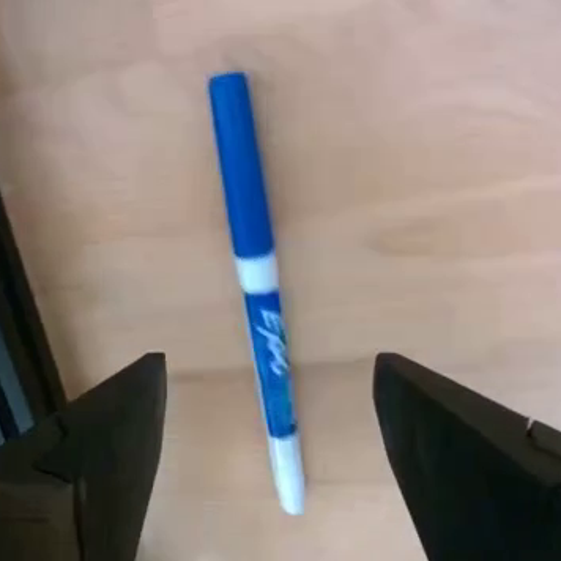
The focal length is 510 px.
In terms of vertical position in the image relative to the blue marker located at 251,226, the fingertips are further down.
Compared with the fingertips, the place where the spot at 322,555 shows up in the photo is lower.
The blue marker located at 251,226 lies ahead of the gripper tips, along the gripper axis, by 3.4 cm.
